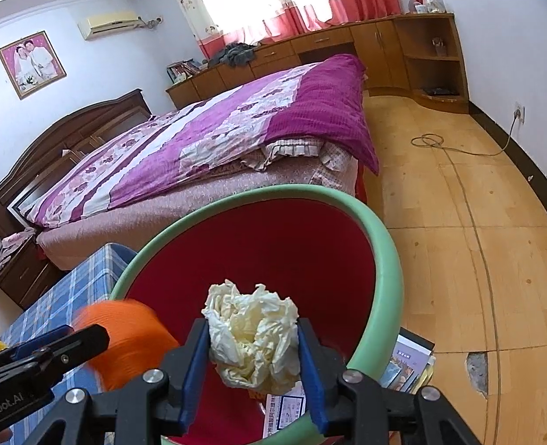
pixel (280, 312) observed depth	0.4 ft
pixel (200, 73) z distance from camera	9.2 ft
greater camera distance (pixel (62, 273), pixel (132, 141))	Pixel (132, 141)
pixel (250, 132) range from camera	2.0 ft
